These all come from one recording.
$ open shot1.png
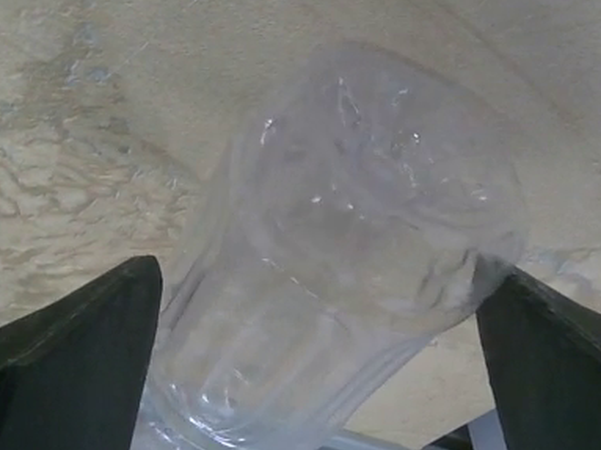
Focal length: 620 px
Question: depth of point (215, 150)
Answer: 16.6cm

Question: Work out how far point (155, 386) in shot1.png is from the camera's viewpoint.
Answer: 19.9cm

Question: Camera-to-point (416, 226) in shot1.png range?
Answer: 15.8cm

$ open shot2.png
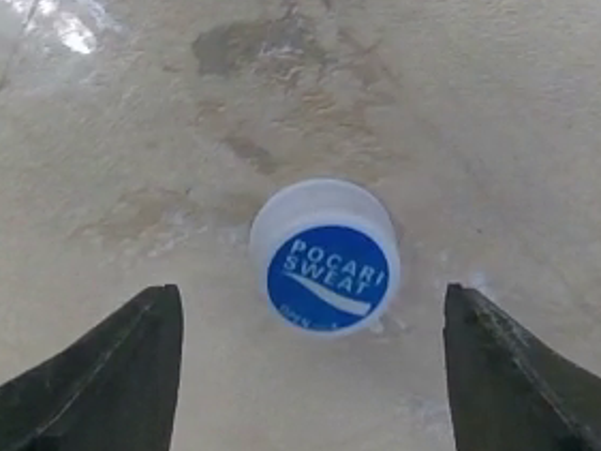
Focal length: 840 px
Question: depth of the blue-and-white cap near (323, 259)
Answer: 16.7cm

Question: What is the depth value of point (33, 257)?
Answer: 17.9cm

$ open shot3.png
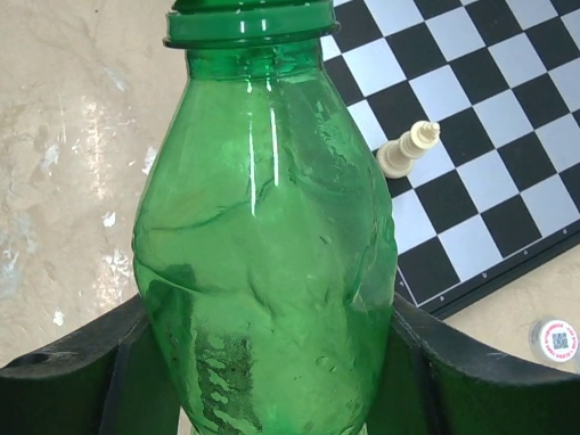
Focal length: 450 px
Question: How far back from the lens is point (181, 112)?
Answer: 8.3cm

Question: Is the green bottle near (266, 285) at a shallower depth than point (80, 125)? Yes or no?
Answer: yes

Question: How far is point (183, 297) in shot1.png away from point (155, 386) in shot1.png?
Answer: 3.2cm

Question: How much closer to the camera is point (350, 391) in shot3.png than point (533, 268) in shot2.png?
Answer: 9.7cm

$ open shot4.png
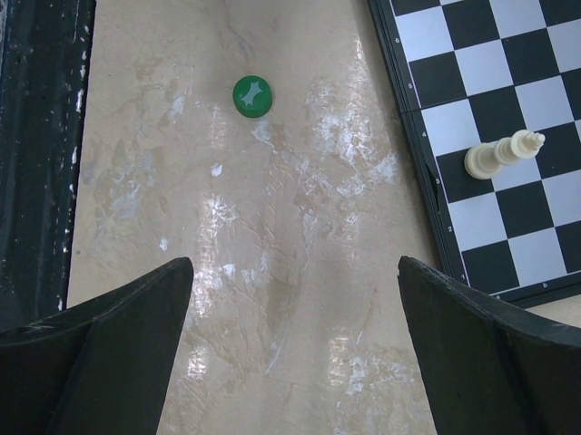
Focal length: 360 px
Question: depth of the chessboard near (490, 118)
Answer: 25.7cm

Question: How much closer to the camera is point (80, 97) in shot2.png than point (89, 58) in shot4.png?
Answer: 11.5cm

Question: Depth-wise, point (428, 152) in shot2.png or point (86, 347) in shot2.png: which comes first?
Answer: point (86, 347) in shot2.png

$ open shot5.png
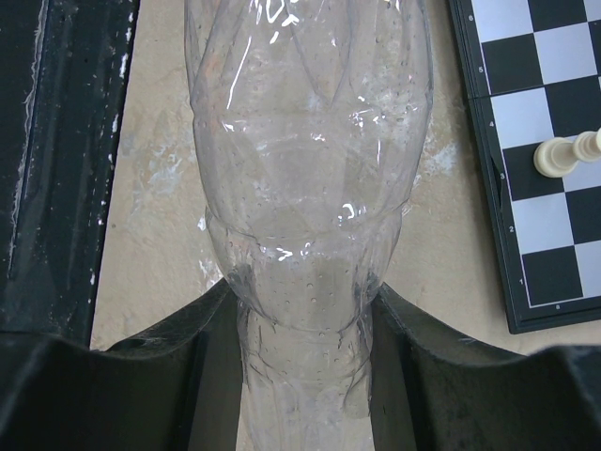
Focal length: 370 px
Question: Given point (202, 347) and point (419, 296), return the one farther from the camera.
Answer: point (419, 296)

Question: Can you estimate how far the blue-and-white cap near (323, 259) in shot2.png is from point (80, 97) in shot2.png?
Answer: 5.7cm

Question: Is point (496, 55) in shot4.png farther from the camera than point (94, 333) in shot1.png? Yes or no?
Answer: yes

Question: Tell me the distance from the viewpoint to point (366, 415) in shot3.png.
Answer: 10.2cm

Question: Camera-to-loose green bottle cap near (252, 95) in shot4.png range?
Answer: 26.6cm

